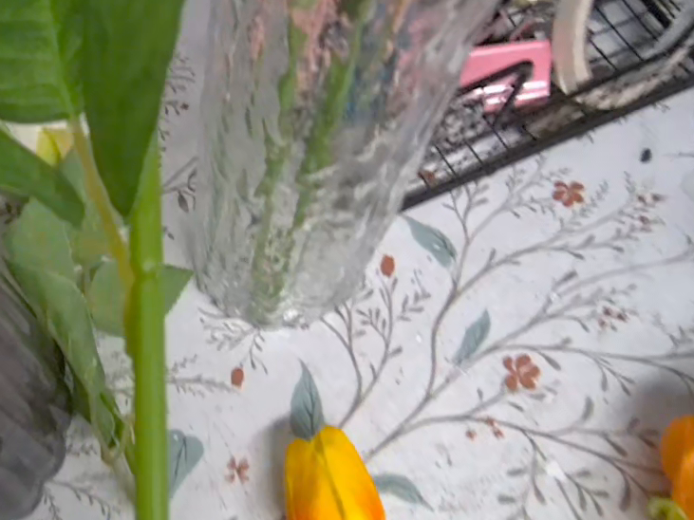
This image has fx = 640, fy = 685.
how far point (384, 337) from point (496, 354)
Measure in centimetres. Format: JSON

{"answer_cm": 4.6}

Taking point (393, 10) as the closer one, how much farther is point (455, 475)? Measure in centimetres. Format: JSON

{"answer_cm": 11.2}

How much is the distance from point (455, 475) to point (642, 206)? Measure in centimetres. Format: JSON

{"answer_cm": 15.2}

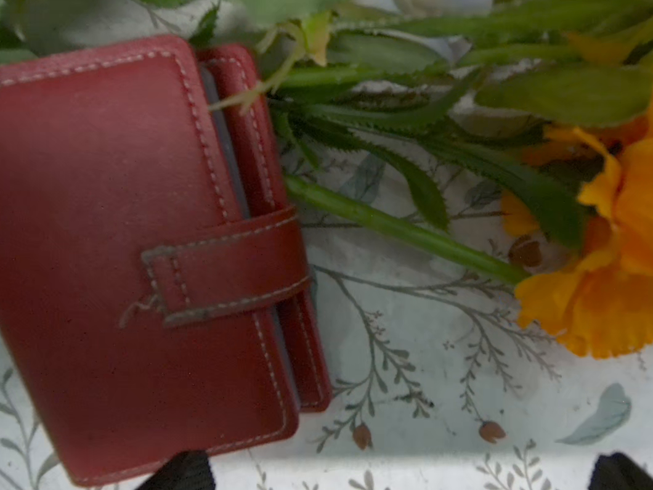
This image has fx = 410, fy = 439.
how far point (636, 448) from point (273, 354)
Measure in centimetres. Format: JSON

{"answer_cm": 12.8}

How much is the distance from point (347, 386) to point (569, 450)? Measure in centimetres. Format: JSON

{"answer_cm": 8.0}

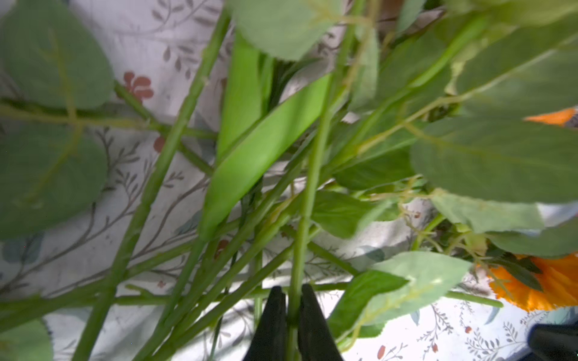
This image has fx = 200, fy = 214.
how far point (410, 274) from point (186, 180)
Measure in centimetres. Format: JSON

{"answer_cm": 12.5}

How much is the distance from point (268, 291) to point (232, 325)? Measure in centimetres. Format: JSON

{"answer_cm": 3.1}

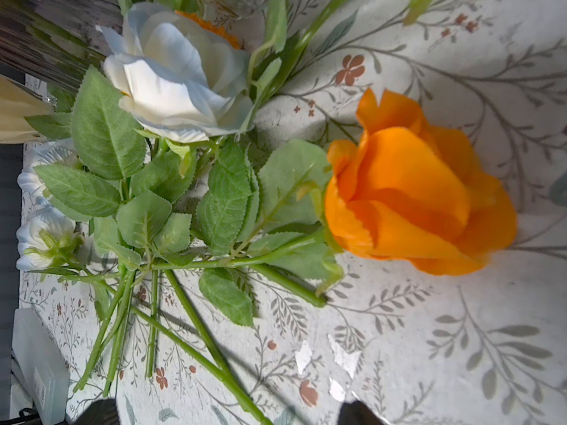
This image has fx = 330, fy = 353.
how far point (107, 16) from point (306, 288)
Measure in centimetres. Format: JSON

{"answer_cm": 26.0}

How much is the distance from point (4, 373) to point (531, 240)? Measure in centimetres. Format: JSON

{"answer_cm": 87.9}

